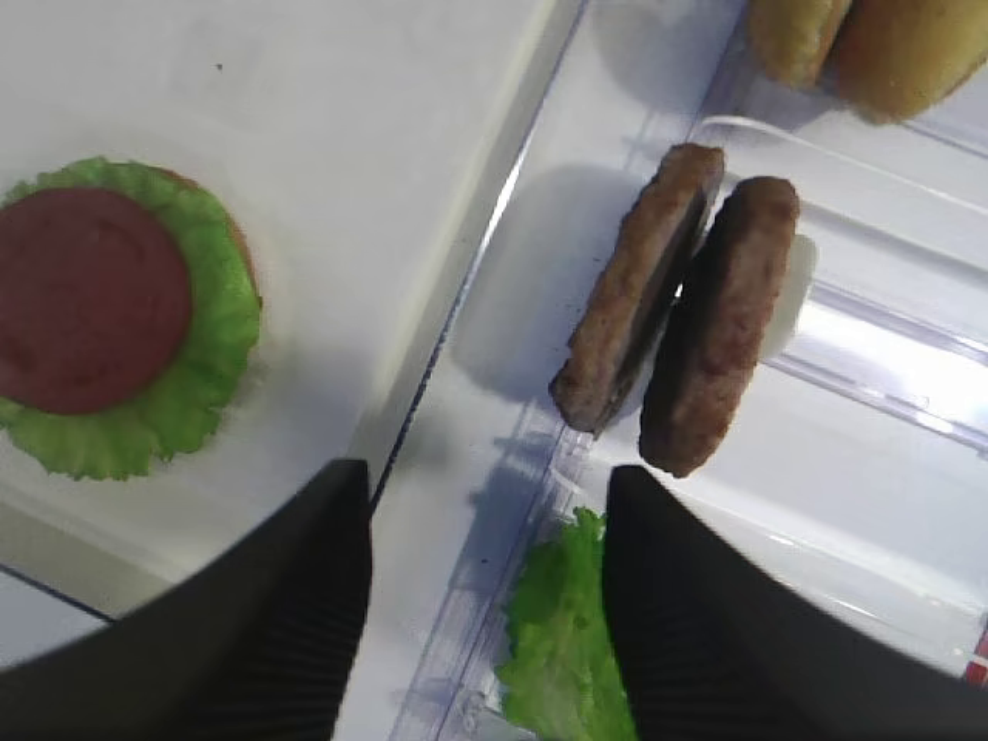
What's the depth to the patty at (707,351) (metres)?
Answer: 0.186 m.
